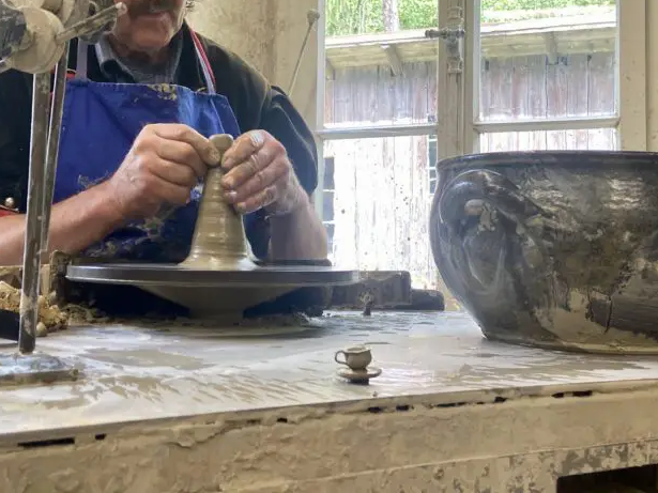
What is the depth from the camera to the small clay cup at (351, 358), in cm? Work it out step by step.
Edge pixels: (334, 359), (372, 358)
Real size parallel to the image plane ≈ 2.6 cm
Size in the image = √((372 − 334)² + (359 − 358)²) = 38 px
Focal length ≈ 750 px
Distance from the camera = focal length × real size ÷ size in the image = 750 × 2.6 ÷ 38 = 51.3 cm
